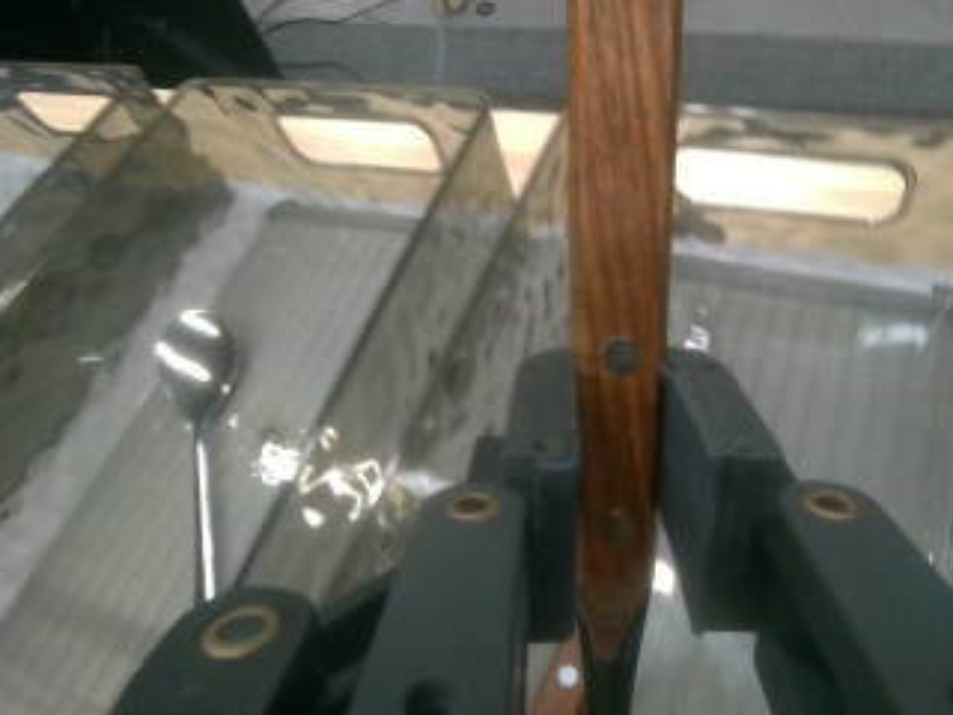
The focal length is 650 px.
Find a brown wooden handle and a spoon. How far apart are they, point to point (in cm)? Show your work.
Brown wooden handle: pixel (623, 31), depth ≈ 7.6 cm
Spoon: pixel (198, 358), depth ≈ 27.9 cm
Difference in the image plane ≈ 16.8 cm
Depth difference = 27.9 - 7.6 = 20.3 cm
Total distance = √(difference in the image plane² + depth difference²) = √(16.8² + 20.3²) = 26.4 cm
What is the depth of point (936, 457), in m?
0.223
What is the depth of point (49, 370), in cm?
25.8
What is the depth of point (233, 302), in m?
0.319
